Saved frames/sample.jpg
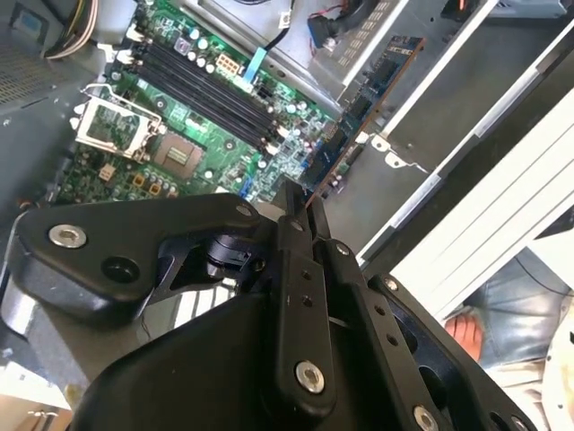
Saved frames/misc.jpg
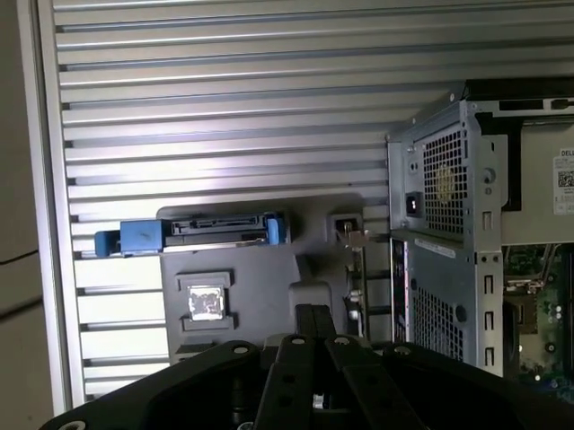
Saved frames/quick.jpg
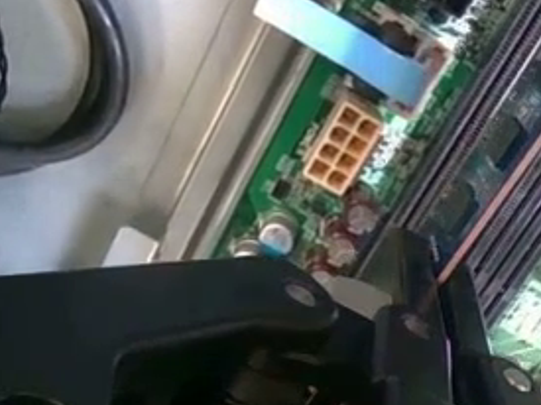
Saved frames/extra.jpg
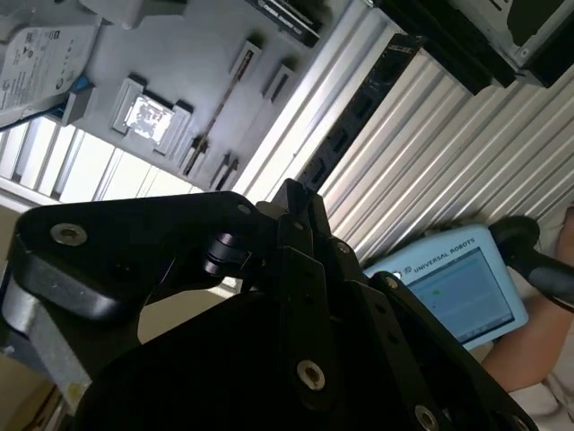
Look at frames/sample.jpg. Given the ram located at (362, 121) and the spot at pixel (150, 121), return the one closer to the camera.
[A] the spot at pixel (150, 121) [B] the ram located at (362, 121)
B
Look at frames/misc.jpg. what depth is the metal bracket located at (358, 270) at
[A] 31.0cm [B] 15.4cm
A
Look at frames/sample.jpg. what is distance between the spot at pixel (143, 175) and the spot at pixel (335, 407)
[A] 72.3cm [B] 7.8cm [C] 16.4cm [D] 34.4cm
D
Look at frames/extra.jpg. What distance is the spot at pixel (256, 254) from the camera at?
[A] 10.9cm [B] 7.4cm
A
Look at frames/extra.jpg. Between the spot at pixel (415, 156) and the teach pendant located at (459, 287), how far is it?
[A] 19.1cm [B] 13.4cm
A
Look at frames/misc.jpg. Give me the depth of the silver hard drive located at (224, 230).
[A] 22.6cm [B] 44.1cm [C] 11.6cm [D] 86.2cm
A
